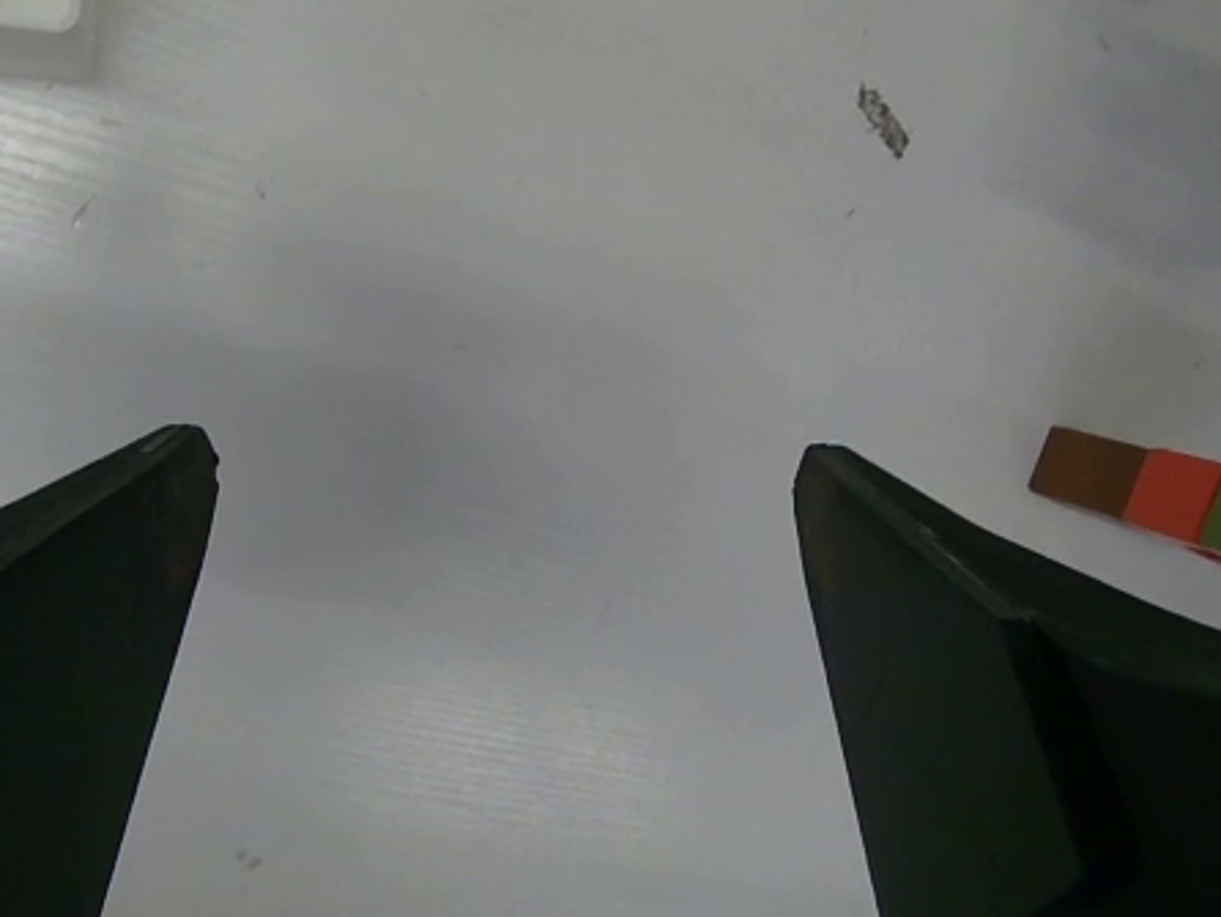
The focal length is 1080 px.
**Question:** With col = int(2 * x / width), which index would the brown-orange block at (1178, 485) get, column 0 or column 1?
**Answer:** column 1

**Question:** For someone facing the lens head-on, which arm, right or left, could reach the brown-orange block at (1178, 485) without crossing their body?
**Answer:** left

